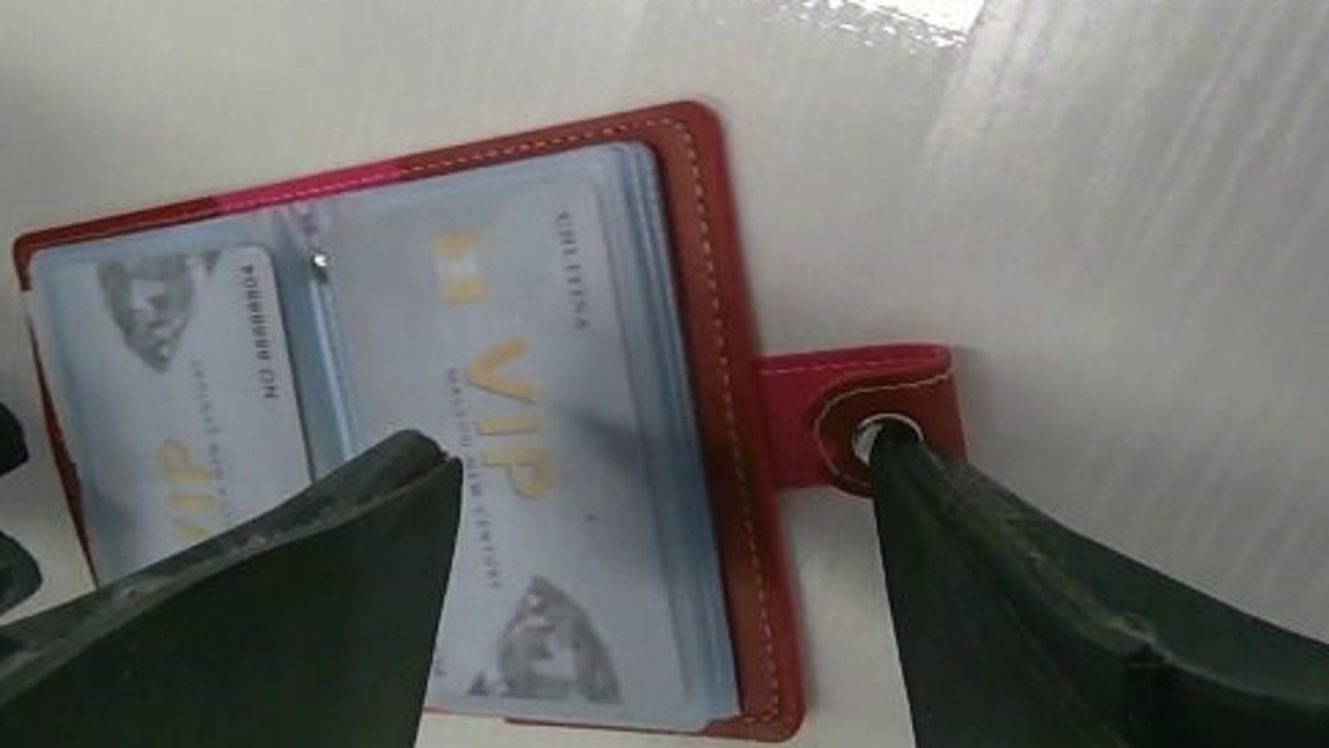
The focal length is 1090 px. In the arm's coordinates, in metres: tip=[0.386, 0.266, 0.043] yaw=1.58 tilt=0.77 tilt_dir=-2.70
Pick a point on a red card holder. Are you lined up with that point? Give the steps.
Red card holder: pixel (774, 415)
Where the gripper would land if lowered vertically: (726, 422)
Gap right in the picture ≈ 0.008 m
Gap up in the picture ≈ 0.002 m
Picture right, in the arm's axes = (cos(yaw), sin(yaw)) = (cos(1.58), sin(1.58)) = (-0.009, 1.000)
Picture up, in the arm's axes = (-sin(yaw), cos(yaw)) = (-1.000, -0.009)
Move = gap right × picture right + gap up × picture up = 0.008 × (-0.009, 1.000) + 0.002 × (-1.000, -0.009) = (-0.002, 0.008) m
New position = tip + move = (0.386, 0.266) + (-0.002, 0.008) = (0.384, 0.274) m
Distance to move = √((-0.002)² + 0.008²) = 0.008 m
Lined up (within 0.02 m)? 0.008 < 0.02, so yes
